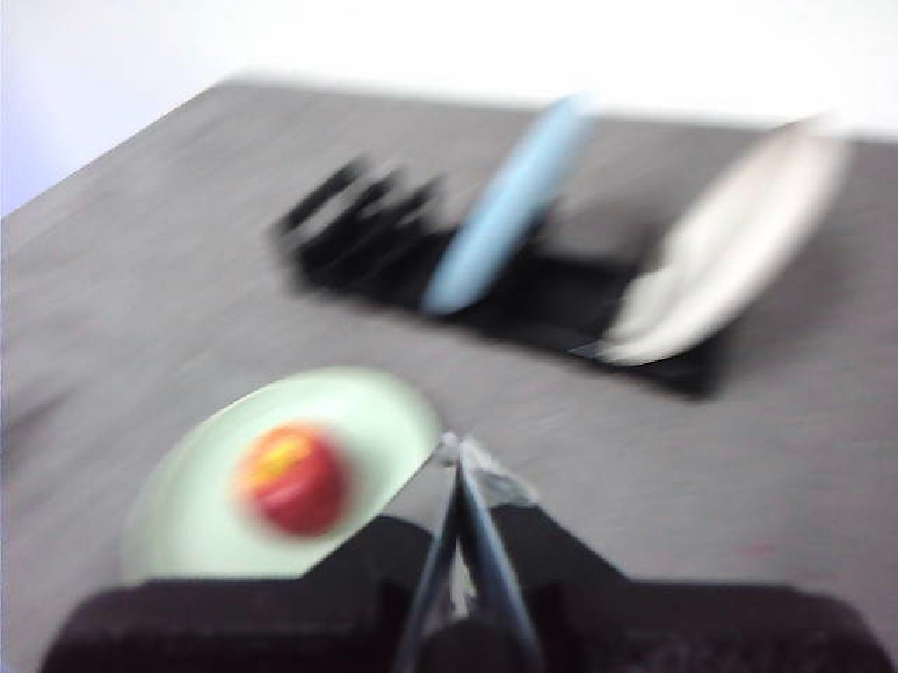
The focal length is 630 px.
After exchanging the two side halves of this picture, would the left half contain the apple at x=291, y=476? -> no
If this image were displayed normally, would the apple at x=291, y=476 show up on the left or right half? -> left
